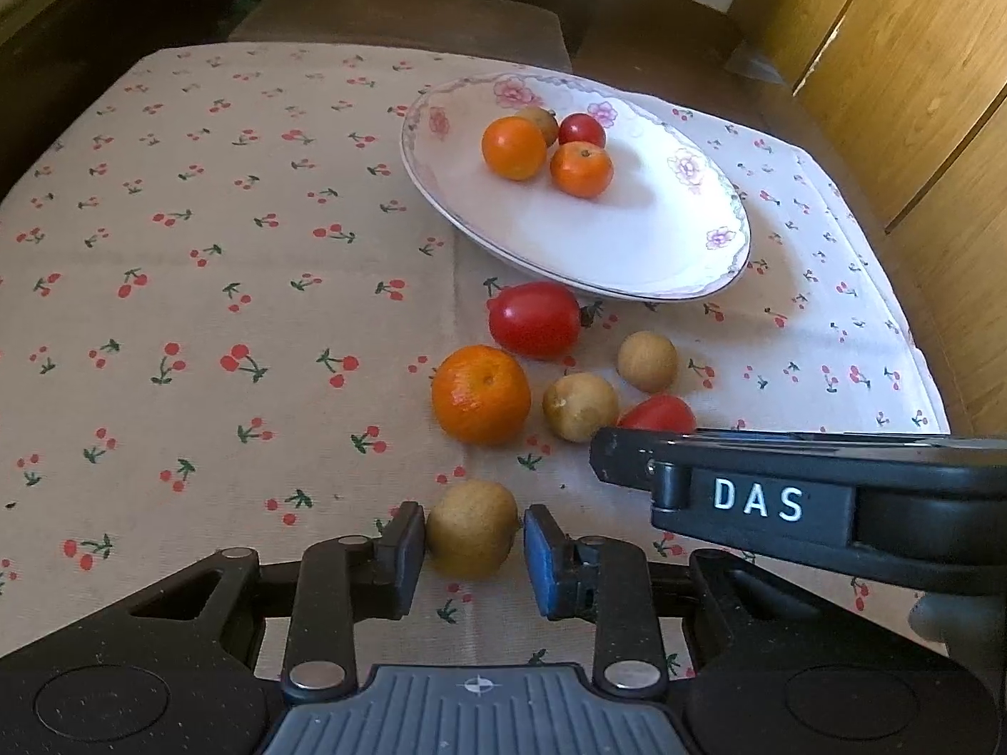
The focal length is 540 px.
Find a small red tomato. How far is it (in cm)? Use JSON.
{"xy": [577, 125], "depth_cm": 26.9}
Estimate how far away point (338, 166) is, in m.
0.253
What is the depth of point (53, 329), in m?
0.169
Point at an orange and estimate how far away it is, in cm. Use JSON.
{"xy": [481, 392], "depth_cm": 17.3}
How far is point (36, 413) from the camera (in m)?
0.152
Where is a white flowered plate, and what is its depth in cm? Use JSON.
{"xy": [667, 232], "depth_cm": 26.9}
